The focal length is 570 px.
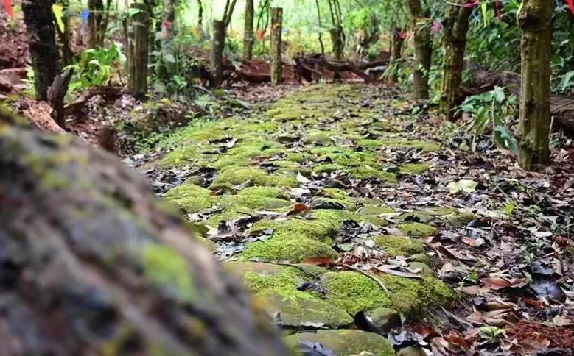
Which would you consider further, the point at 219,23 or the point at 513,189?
the point at 219,23

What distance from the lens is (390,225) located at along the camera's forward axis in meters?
2.67

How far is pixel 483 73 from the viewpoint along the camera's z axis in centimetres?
672

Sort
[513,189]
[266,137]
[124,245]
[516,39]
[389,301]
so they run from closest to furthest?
[124,245]
[389,301]
[513,189]
[266,137]
[516,39]

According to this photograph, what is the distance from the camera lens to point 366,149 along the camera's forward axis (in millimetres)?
4667

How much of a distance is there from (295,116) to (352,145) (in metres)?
1.82

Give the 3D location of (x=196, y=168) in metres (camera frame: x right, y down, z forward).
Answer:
(-0.63, -0.07, 3.98)

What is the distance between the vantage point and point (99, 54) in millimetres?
6426

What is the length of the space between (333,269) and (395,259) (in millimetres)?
288

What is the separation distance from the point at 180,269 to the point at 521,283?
2144mm

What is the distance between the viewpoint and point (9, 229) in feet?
1.58

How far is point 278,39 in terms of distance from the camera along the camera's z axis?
11317mm

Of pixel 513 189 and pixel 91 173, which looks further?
pixel 513 189

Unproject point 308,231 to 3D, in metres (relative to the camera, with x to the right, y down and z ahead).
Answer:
(0.09, 0.22, 2.37)

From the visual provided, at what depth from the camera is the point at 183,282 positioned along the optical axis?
457 mm

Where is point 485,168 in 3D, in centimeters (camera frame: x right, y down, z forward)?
(143, -7, 413)

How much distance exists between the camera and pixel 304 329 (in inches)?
59.7

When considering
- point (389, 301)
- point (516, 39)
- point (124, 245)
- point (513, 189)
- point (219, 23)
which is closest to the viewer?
point (124, 245)

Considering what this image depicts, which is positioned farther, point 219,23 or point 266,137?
point 219,23

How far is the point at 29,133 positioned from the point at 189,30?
43.0ft

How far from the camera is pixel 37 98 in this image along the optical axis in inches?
165

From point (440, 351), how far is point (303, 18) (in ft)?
65.0

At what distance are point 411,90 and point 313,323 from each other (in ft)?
26.3
